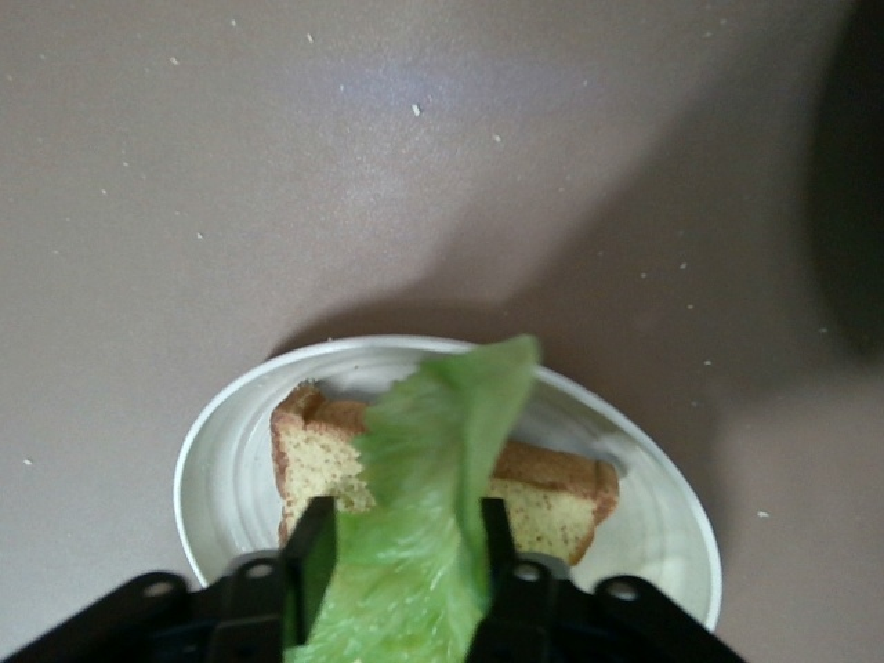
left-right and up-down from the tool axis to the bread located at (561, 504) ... right by 1.9 in and up by 0.2 in
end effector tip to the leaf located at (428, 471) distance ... 0.7 in
